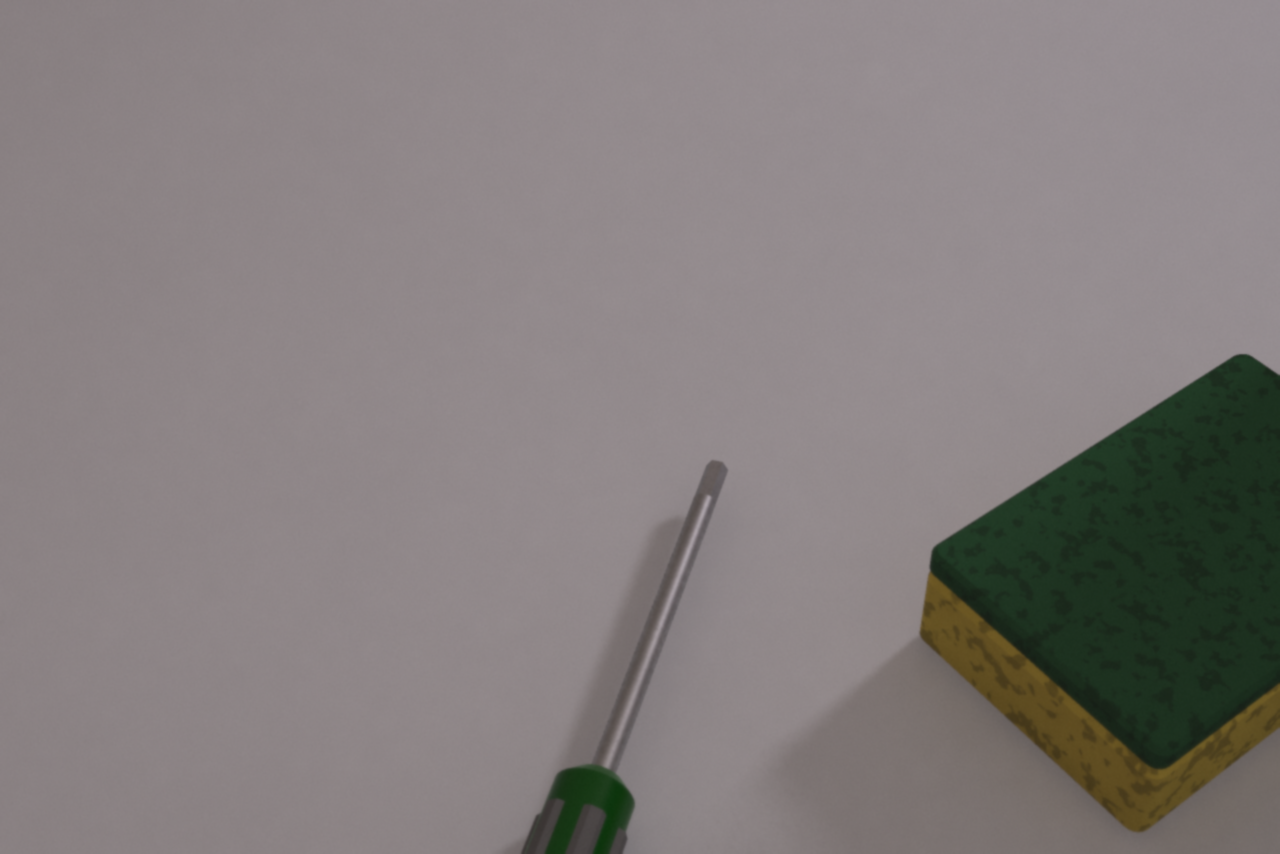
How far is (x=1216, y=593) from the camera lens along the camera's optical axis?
1.028 feet

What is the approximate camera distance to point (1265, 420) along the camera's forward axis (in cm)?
34.3

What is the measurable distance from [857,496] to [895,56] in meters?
0.162

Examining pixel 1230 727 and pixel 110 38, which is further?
pixel 110 38

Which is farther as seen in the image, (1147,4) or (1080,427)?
(1147,4)

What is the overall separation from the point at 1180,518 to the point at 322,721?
0.165 meters

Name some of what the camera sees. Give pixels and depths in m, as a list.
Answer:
- sponge (1132, 598): 0.313 m

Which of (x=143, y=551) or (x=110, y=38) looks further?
(x=110, y=38)

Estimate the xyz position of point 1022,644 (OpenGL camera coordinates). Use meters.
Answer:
(0.067, -0.038, -0.310)

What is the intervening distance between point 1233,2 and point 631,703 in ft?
0.969

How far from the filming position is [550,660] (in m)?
0.340

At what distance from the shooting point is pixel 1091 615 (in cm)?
31.1

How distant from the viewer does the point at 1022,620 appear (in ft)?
1.018

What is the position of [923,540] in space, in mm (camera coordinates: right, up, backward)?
(58, -23, -359)

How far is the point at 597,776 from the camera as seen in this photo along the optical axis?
30.3 cm

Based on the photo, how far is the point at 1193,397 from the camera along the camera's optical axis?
34.8 cm

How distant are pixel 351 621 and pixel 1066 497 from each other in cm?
14.0

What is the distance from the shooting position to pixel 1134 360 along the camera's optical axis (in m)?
0.394
